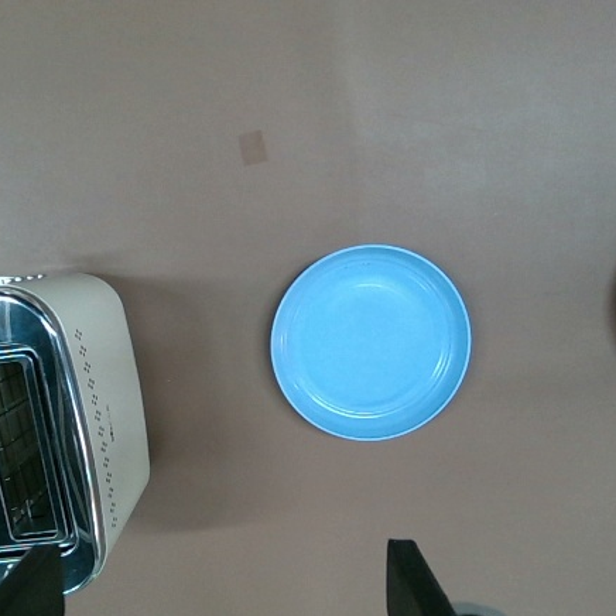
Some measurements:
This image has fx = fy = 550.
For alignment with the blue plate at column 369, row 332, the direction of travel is right.
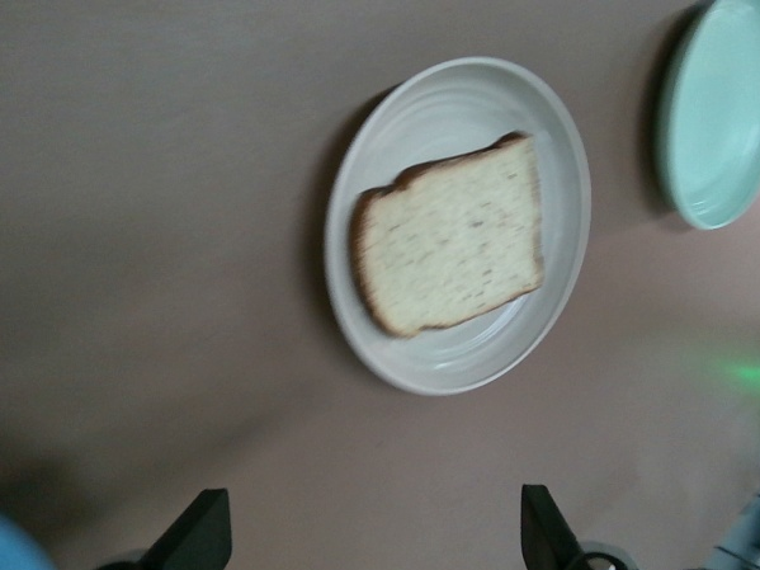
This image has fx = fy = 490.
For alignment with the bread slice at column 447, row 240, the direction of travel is right.
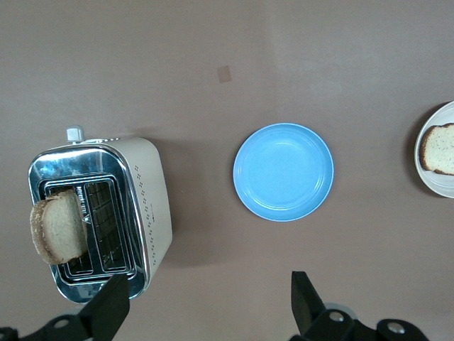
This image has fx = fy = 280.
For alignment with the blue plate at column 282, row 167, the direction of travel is right.
